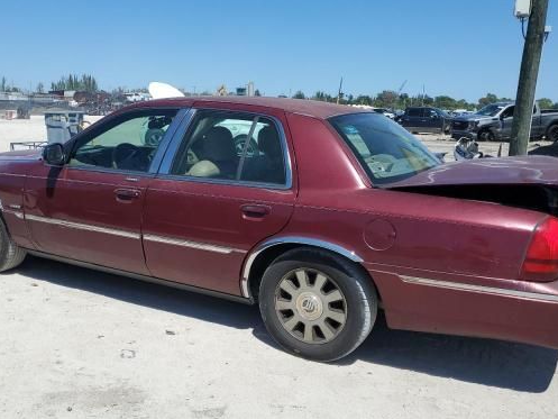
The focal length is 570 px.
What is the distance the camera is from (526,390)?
326 cm

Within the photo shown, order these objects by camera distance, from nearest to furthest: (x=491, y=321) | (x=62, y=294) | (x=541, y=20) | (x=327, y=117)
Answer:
(x=491, y=321) → (x=327, y=117) → (x=62, y=294) → (x=541, y=20)

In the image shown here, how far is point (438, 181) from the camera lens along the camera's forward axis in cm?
318

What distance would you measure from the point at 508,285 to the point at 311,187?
46.2 inches

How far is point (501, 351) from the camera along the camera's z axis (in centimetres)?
374

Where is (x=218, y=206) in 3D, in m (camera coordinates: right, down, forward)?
(-0.38, -0.02, 3.57)

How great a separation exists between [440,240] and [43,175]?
3.00 metres

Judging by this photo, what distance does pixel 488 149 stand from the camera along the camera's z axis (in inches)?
846

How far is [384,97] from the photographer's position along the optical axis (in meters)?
75.8

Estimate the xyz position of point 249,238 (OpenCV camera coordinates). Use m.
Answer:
(-0.18, 0.18, 3.50)

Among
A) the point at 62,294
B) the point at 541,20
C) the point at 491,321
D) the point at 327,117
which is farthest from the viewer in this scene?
the point at 541,20

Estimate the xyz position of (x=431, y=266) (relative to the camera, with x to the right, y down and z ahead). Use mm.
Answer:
(800, 301, 3051)

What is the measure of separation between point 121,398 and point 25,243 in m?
2.12

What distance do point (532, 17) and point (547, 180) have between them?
6274 mm

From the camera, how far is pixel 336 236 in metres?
3.25

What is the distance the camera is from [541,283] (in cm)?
291

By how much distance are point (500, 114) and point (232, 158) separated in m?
24.2

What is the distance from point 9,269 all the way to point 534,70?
7.31m

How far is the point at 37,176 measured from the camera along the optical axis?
4.36 meters

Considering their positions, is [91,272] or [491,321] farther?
[91,272]

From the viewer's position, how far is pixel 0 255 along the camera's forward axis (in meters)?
4.70

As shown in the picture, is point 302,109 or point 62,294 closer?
point 302,109

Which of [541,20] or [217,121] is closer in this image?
[217,121]
